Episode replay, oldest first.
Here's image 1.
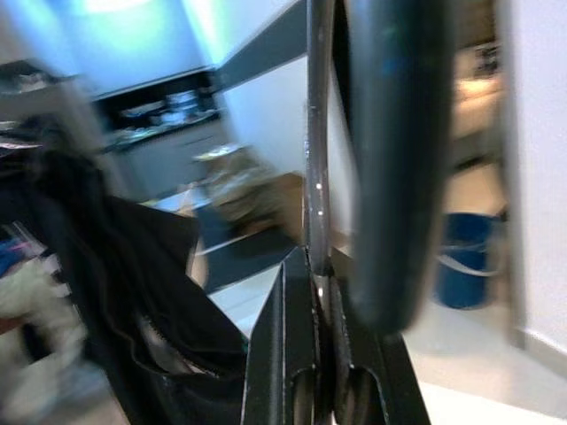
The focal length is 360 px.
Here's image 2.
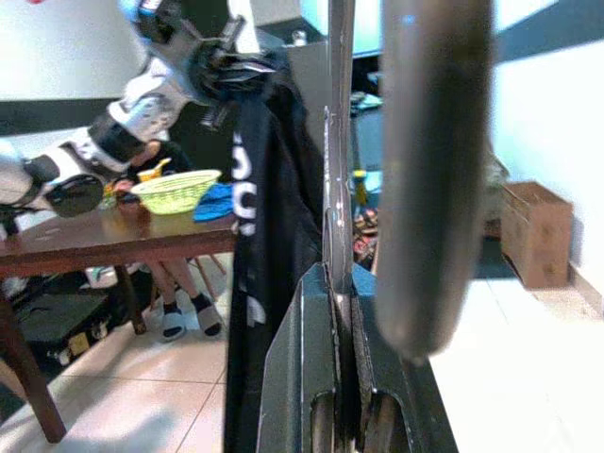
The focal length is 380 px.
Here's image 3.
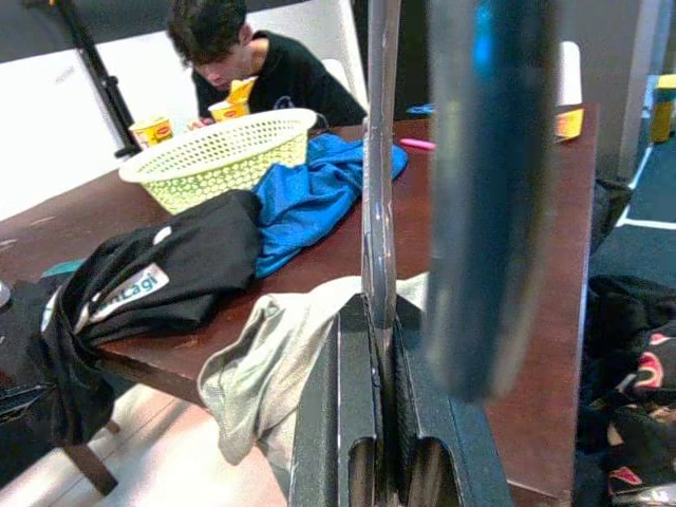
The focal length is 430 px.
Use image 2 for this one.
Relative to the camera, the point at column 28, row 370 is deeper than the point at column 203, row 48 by 69.6 cm.
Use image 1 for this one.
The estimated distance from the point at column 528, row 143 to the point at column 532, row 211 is 16.8 cm.
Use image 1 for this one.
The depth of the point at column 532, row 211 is 89.0 cm.
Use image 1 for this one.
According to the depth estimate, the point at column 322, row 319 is 7.8 cm from the camera.
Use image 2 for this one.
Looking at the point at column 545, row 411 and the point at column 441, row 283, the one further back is the point at column 545, row 411.
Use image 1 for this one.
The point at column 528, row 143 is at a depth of 85.9 cm.
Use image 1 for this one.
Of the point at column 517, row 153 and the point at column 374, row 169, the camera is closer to the point at column 374, row 169.
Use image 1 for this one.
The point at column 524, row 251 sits 93.5 cm from the camera.
